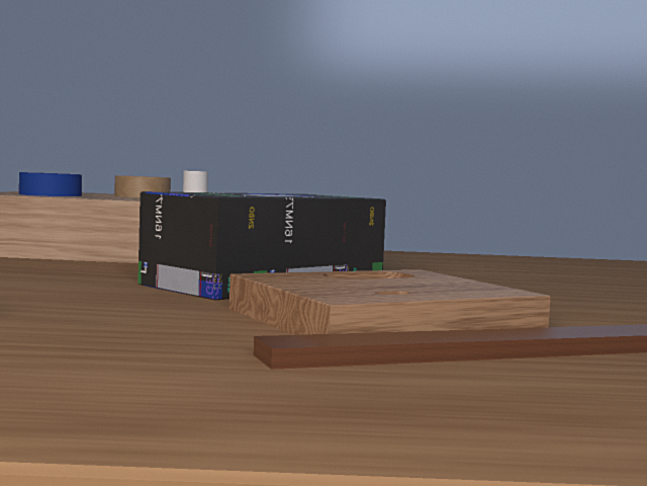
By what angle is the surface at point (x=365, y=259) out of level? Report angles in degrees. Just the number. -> 90
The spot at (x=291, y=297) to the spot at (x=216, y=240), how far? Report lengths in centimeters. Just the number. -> 8.8
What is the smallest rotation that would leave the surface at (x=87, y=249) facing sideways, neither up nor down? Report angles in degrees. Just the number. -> 0
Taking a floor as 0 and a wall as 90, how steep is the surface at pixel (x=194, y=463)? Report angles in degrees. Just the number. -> 0
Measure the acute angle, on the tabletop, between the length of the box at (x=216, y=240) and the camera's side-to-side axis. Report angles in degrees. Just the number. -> 46
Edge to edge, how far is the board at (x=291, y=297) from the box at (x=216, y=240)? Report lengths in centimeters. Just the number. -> 2.4
